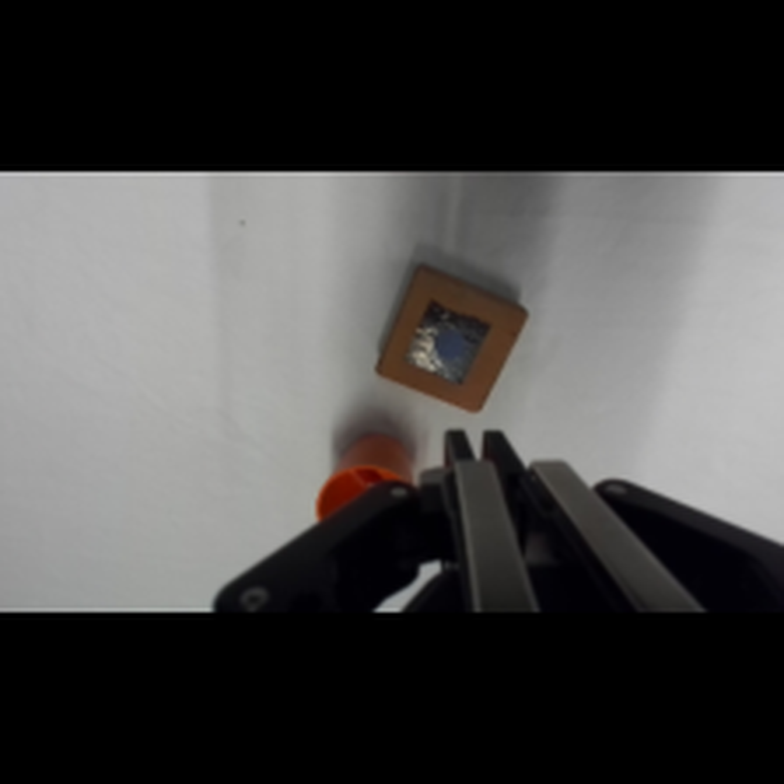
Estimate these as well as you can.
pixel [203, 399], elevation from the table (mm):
0
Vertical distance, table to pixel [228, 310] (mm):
0
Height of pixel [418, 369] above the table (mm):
36
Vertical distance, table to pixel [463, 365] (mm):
36
